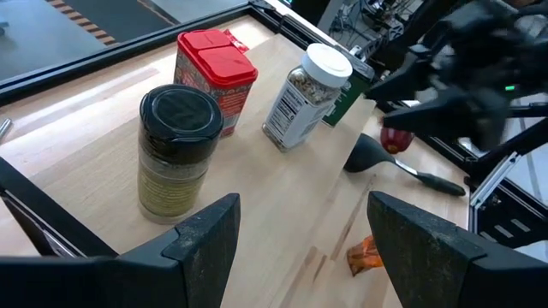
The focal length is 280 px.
- The surface at (440, 116) from the surface at (330, 231), distance in inches? Leave out the unit.
= 9.6
- Compared with the surface at (393, 160), is the surface at (440, 116) closer to the camera?
= Yes.
- which is nearer, the surface at (81, 20) or the surface at (112, 109)
= surface at (112, 109)
- How far into the scene is the surface at (247, 200), counting from the camera in inches? Leave out the unit.
= 10.0
